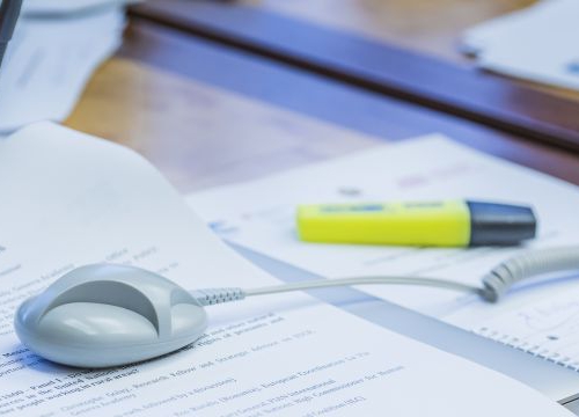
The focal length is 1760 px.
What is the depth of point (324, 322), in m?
0.665
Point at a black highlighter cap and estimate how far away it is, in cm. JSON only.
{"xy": [500, 224], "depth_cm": 75.2}
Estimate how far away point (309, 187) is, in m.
0.811
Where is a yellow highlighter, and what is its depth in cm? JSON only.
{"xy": [418, 224], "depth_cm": 74.7}
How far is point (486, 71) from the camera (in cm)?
98.1
